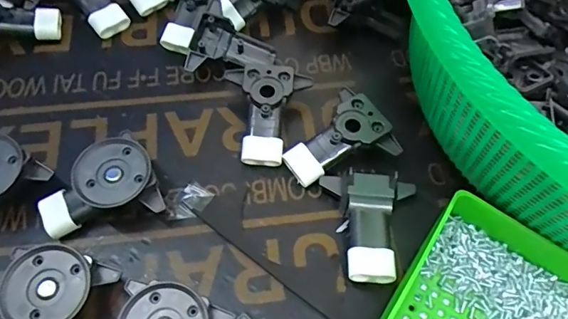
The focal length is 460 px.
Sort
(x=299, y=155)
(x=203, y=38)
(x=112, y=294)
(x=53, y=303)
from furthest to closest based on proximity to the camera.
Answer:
(x=203, y=38), (x=299, y=155), (x=112, y=294), (x=53, y=303)

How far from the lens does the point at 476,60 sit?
18.9 cm

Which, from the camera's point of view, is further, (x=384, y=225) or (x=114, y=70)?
(x=114, y=70)

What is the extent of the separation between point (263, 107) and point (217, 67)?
6.0 cm

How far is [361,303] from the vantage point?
25.6 cm

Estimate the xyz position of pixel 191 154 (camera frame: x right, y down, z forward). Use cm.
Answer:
(-6.0, -0.3, 29.9)

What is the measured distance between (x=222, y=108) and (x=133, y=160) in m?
0.077

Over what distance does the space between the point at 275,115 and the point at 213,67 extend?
0.068 meters

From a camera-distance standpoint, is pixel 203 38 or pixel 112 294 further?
pixel 203 38

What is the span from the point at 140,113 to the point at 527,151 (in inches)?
9.40

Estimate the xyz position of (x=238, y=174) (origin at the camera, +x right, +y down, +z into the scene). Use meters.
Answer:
(-0.029, 0.009, 0.293)

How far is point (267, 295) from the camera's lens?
257mm

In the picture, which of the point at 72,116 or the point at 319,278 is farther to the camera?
the point at 72,116

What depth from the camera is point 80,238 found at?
265 mm

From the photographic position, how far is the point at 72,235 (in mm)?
264

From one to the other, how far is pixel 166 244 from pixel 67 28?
19.6 centimetres

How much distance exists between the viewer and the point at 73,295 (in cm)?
22.5

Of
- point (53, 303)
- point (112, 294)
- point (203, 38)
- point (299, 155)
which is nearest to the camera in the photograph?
point (53, 303)

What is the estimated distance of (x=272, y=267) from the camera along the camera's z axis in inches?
10.38

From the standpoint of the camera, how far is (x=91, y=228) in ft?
0.884

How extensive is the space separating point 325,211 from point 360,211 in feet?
0.080

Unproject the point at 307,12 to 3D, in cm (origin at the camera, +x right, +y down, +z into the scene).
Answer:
(1.9, -11.8, 36.5)

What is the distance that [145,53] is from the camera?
34.1cm
